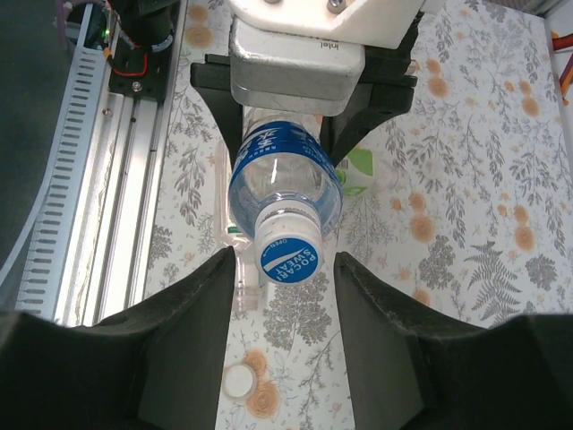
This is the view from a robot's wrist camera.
Q1. Which lateral direction should the end effector move to get clear of the green label?
A1. left

Q2. To place the loose white cap near (238, 383) at the green label, which direction across the image would it travel, left or right?
A2. right

Q3. In the wrist camera image, which vertical direction is the green label from the loose white cap near (238, 383)? Reply with down or up.
A3. up

